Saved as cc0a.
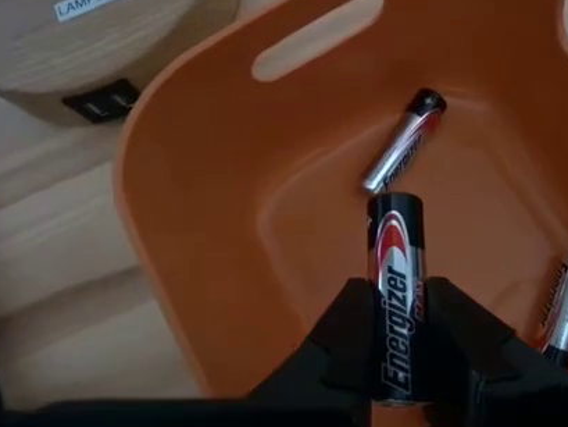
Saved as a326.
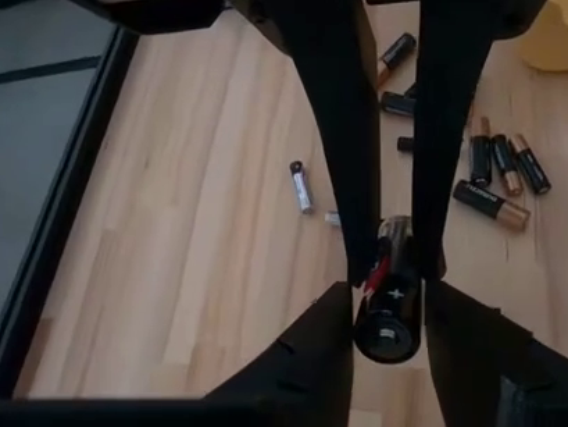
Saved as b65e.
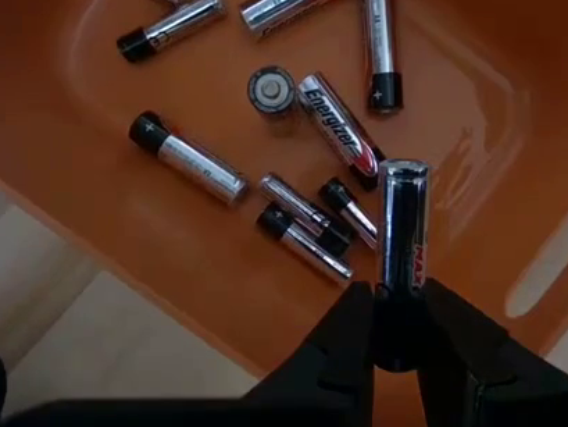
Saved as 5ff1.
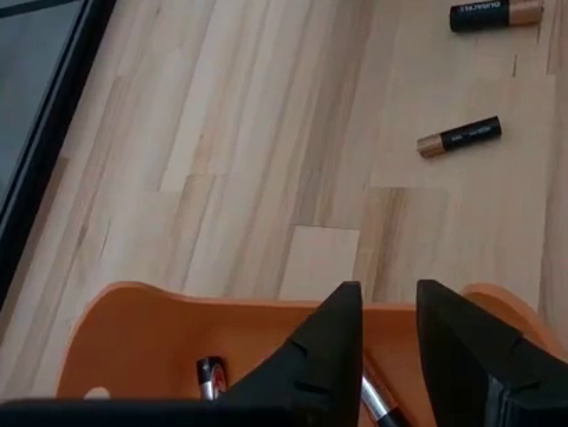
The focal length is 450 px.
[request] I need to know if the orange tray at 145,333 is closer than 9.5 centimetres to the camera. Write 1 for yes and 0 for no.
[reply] 0
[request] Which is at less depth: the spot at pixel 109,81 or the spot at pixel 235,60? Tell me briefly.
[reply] I'd say the spot at pixel 235,60.
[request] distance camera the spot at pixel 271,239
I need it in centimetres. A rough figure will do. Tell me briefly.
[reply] Estimated at 27 centimetres.
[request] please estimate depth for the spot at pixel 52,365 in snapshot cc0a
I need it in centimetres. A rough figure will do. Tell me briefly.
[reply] I'd say 20 centimetres.
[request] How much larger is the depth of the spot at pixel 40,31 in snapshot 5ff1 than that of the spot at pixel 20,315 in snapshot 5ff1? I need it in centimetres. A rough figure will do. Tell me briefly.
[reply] The gap is 207 centimetres.
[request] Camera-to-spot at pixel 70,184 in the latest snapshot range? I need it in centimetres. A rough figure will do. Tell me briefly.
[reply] Somewhere near 39 centimetres.
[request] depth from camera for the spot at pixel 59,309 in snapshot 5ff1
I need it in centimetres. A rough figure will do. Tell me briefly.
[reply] Maybe 35 centimetres.
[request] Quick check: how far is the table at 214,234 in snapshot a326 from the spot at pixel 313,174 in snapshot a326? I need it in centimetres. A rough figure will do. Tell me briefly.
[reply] About 9 centimetres.
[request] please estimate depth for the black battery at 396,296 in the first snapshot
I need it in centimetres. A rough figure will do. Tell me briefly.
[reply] Approximately 10 centimetres.
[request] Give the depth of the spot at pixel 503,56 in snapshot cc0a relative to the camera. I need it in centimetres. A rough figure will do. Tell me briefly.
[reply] 16 centimetres.
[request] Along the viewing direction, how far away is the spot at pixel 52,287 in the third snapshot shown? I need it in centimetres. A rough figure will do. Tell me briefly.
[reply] I'd say 20 centimetres.
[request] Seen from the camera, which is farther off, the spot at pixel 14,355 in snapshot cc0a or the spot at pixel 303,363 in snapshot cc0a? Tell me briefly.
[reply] The spot at pixel 14,355 in snapshot cc0a is further.
